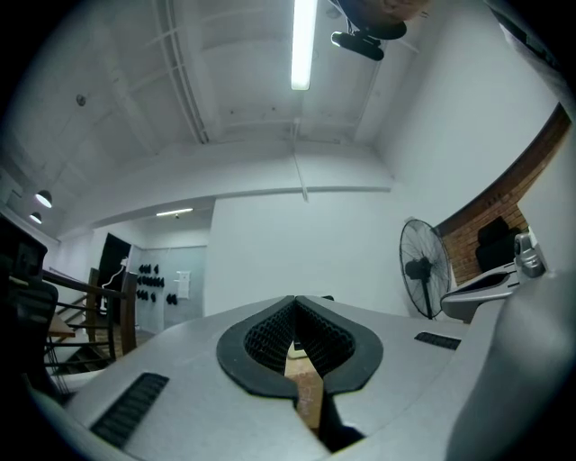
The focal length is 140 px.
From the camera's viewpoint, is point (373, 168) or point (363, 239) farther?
point (373, 168)

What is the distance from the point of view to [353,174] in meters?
1.517

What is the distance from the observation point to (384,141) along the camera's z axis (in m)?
1.533

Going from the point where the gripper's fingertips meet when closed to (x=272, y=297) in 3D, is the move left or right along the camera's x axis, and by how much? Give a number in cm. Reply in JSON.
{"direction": "left", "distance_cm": 15.1}

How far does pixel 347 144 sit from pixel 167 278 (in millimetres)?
4641

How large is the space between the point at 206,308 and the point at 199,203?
3.694 ft

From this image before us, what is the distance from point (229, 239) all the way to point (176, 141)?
7.275 ft

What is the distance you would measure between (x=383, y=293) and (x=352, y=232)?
0.629 meters

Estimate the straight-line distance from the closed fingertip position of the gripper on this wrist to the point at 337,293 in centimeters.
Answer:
107.6

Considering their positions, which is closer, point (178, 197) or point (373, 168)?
point (178, 197)

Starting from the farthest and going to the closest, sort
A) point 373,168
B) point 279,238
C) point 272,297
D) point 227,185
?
point 373,168
point 227,185
point 279,238
point 272,297

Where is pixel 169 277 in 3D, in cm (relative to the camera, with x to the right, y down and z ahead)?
(-291.7, 117.5, 251.7)

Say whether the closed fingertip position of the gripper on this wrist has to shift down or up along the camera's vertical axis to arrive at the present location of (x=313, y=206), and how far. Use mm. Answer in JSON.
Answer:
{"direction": "up", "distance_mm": 283}

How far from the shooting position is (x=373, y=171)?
1.561 m

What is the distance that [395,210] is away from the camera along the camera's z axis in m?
1.382

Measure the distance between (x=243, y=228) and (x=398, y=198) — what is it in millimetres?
1886

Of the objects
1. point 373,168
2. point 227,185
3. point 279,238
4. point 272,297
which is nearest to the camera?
point 272,297

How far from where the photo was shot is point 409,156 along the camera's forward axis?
47.10 inches

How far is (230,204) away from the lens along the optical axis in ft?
4.356

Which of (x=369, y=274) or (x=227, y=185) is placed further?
(x=227, y=185)

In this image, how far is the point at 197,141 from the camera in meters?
1.639

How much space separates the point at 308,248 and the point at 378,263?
0.682m

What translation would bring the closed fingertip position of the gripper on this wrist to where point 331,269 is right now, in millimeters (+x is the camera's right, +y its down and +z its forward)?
(338, 289, 979)

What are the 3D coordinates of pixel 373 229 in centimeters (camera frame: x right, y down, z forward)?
(85.7, 0.0, 126.6)

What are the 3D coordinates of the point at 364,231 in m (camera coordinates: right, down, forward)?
(0.738, 0.027, 1.247)

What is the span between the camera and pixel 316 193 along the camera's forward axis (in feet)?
4.680

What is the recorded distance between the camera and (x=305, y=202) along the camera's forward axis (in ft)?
4.491
